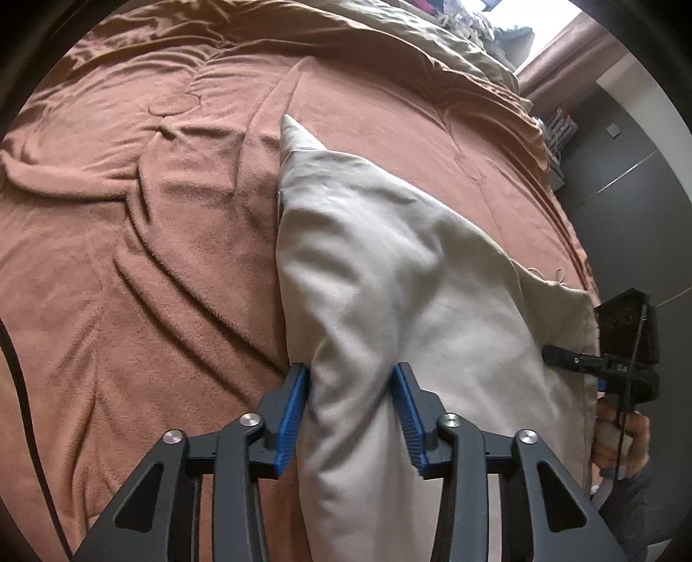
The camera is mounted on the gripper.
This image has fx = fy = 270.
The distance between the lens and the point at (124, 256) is 11.2 centimeters.
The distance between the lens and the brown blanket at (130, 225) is 11.9 centimeters.
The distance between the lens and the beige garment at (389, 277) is 11.6 centimeters.
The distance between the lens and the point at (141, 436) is 8.7 centimeters.
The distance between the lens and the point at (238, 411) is 11.3 centimeters.
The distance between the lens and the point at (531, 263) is 28.7 centimeters.
